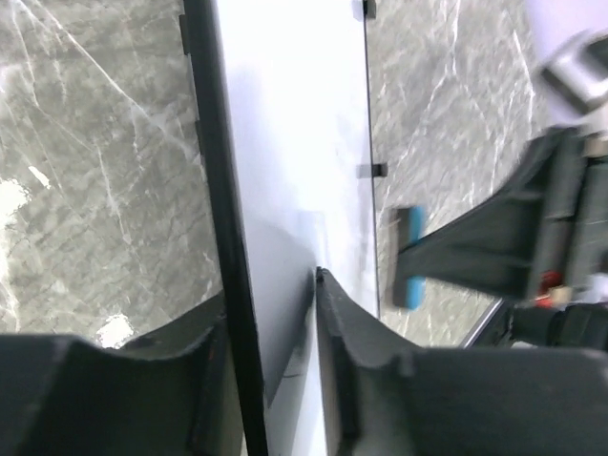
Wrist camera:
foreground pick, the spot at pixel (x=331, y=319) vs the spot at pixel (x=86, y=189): the spot at pixel (x=331, y=319)
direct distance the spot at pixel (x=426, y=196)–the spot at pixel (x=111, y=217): 13.2 in
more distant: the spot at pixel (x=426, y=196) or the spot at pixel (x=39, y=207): the spot at pixel (x=426, y=196)
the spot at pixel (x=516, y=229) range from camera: 8.5 in
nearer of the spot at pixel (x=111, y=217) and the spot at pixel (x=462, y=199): the spot at pixel (x=111, y=217)
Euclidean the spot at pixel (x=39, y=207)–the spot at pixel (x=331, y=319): 9.4 in
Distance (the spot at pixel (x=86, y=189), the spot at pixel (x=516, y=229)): 11.0 in
